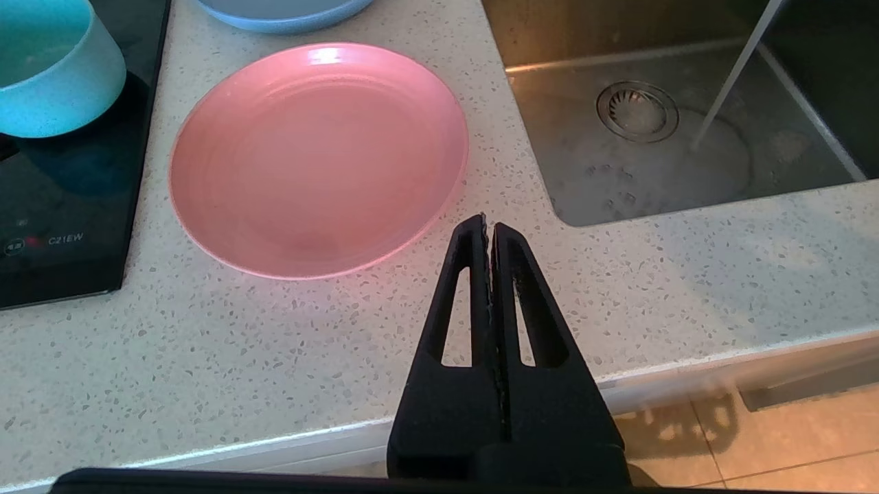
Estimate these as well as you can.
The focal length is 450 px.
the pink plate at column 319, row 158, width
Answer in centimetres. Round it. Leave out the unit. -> 21
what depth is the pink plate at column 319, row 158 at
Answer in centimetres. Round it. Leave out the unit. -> 34
